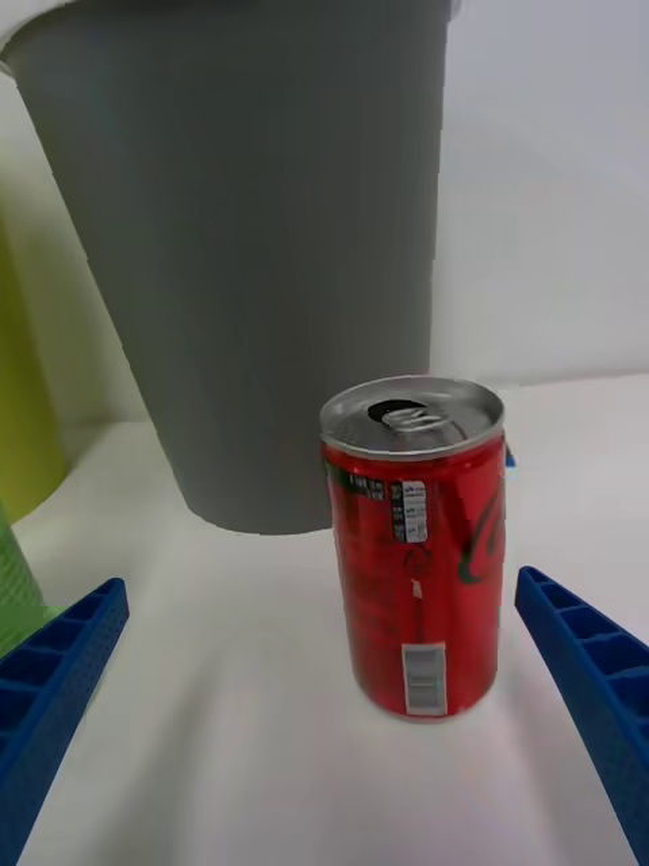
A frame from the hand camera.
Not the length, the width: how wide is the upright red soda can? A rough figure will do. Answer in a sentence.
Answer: The upright red soda can has a width of 0.05 metres.
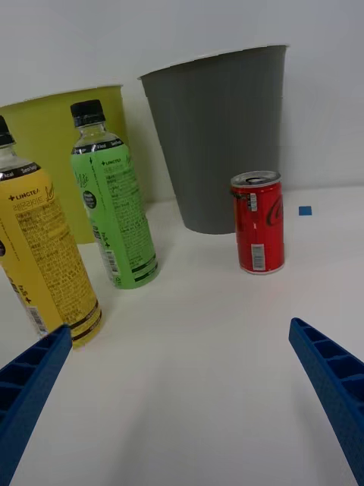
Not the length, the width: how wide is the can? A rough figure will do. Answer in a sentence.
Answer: The can has a width of 0.05 metres.
